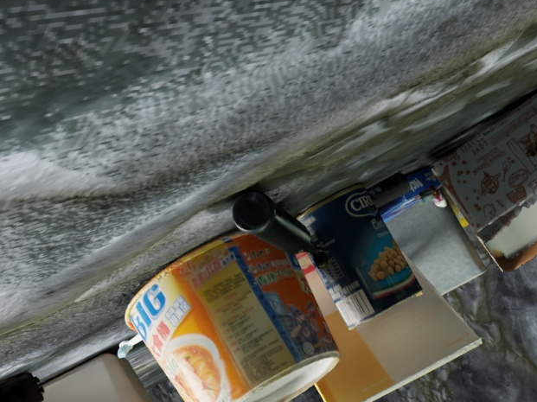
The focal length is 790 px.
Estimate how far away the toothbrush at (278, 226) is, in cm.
57.2
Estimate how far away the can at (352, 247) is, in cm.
70.4
